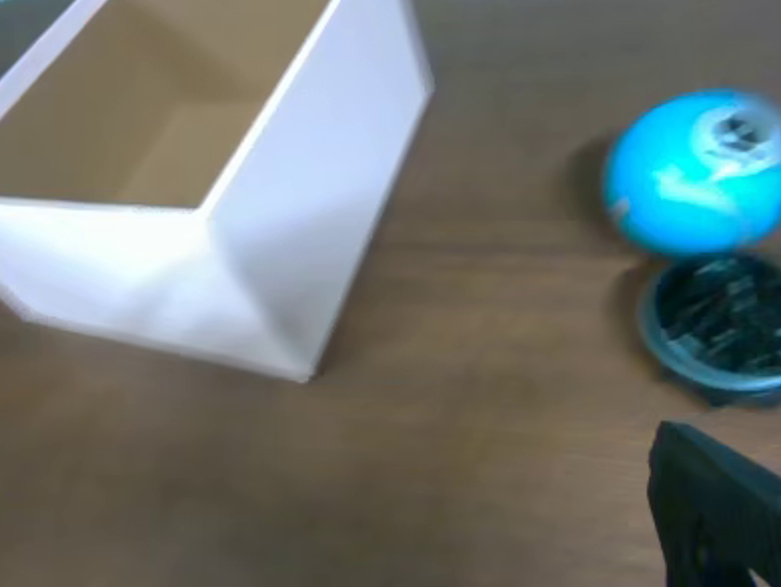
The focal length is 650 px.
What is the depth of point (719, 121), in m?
0.22
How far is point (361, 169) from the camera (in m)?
0.31
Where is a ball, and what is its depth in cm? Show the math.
Pixel: (705, 165)
Edge pixels: (705, 91), (705, 253)
Size in pixels = 253 - 91 = 162 px
Real size ≈ 5.6 cm
Distance = focal length · real size / size in pixels = 650 · 5.6 / 162 = 22.5 cm
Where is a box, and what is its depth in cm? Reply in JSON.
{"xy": [155, 187], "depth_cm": 41.3}
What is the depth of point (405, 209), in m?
0.32
